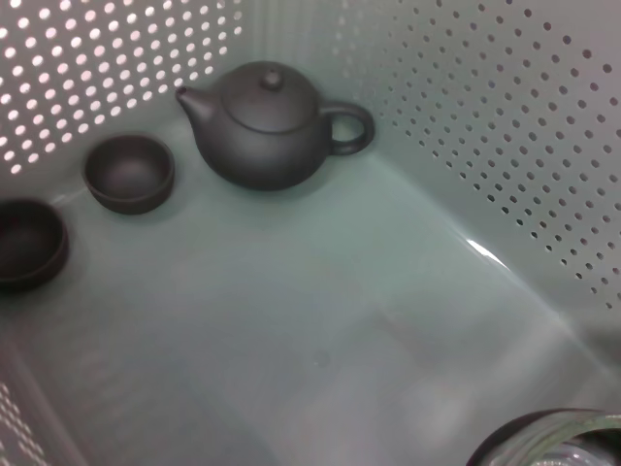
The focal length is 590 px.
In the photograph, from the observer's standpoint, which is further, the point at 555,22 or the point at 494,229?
the point at 494,229

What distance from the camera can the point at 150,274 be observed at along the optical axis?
1.020 feet

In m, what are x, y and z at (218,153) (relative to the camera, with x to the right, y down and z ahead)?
(-0.053, -0.045, 0.320)

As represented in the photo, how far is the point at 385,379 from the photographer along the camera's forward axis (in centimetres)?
29.7

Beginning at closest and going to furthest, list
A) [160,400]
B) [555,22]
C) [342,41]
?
[555,22] < [160,400] < [342,41]

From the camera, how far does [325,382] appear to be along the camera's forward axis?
0.958ft

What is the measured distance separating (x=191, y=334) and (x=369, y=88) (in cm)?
17.0

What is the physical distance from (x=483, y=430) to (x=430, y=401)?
2.8 centimetres

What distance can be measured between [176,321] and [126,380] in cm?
3.6

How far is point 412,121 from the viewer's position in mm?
332

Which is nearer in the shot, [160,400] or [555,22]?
[555,22]

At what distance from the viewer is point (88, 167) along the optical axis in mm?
314

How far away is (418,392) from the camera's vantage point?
29.5 cm

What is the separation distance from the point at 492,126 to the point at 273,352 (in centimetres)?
15.7

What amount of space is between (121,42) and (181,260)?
114 millimetres

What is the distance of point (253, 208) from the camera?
1.114 ft

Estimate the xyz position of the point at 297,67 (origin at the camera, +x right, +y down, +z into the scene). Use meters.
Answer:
(-0.012, -0.103, 0.361)

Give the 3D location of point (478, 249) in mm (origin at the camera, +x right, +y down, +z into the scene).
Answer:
(95, 8, 345)

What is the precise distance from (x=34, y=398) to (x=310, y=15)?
0.241 meters

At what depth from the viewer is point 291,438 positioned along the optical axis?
277mm

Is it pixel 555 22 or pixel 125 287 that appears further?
pixel 125 287

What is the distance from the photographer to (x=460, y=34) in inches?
10.82

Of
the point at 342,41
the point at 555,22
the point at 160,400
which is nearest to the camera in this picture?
the point at 555,22
